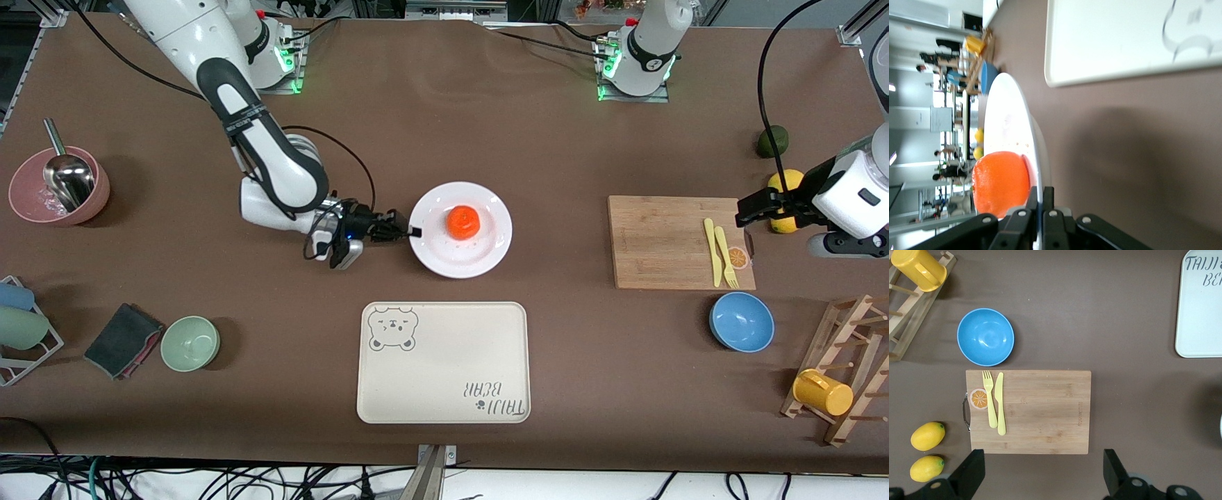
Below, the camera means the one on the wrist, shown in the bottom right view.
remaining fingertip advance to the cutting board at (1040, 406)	14.7 inches
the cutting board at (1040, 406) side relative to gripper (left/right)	left
